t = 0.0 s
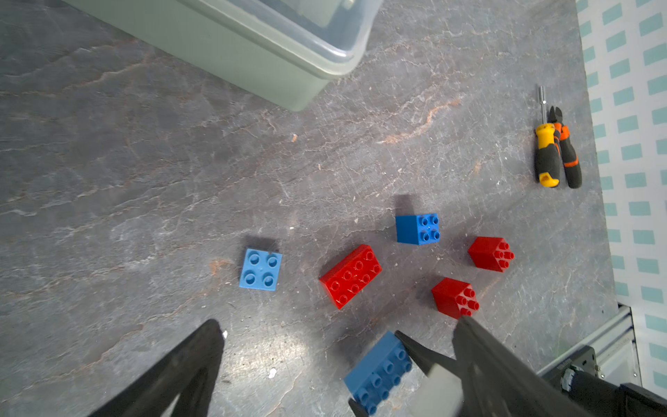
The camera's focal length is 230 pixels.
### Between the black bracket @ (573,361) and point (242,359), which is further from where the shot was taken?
black bracket @ (573,361)

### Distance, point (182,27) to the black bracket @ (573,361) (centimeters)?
68.1

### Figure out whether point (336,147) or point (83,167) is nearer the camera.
point (83,167)

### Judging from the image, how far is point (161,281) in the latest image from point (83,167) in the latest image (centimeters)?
10.3

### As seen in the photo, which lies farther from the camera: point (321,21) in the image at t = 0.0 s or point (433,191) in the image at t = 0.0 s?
point (433,191) in the image at t = 0.0 s

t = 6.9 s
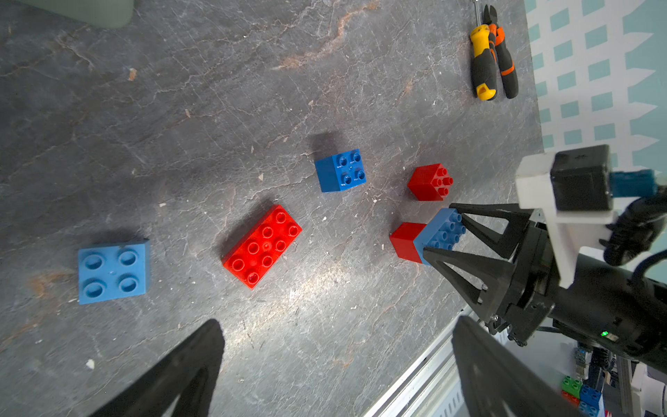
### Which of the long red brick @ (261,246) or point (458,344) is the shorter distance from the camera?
point (458,344)

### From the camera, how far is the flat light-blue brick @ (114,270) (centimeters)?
14.9

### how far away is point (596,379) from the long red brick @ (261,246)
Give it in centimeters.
98.4

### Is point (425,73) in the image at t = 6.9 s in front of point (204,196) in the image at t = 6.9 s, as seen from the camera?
no

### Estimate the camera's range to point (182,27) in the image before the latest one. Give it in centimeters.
16.0

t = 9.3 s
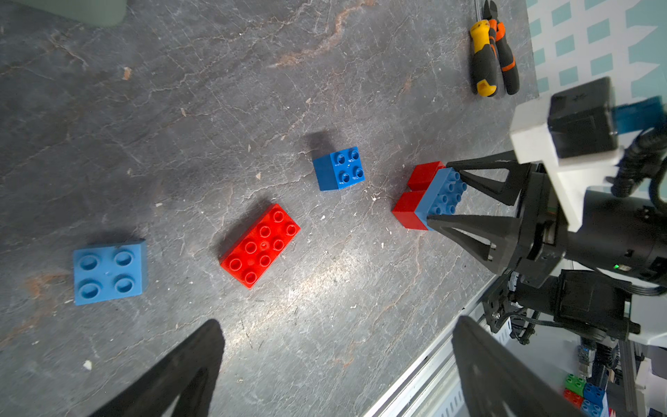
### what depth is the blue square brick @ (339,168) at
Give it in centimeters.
21.5

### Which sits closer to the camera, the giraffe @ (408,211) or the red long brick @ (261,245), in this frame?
red long brick

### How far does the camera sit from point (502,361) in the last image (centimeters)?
6.9

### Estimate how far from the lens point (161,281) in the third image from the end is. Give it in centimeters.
19.6

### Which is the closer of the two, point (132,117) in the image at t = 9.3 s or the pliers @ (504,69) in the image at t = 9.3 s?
point (132,117) in the image at t = 9.3 s

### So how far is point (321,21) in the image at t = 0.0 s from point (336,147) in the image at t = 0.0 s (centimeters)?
13.5

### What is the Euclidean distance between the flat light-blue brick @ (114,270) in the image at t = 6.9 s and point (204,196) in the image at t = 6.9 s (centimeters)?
7.1

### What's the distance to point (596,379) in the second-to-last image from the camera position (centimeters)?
63.4

